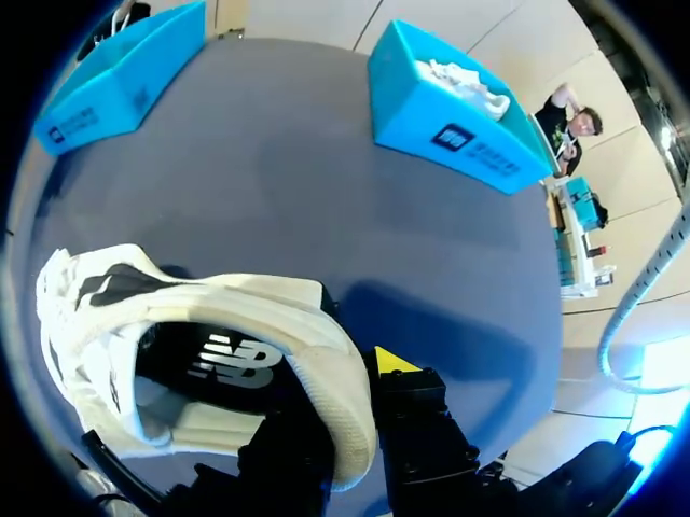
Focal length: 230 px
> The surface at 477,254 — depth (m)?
around 0.36 m
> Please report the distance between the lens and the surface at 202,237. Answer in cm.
around 21 cm
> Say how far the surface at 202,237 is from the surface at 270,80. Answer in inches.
around 12 in
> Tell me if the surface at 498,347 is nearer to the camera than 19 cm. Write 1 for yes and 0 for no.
0
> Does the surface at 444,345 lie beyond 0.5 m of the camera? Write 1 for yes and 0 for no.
0
